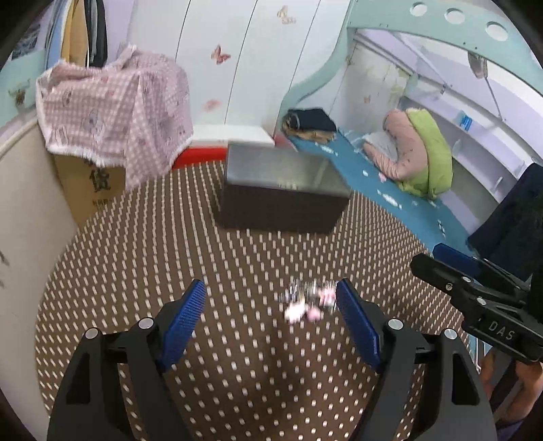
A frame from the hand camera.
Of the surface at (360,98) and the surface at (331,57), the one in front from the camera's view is the surface at (331,57).
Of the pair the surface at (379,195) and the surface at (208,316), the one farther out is the surface at (379,195).
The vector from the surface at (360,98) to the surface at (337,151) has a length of 658 mm.
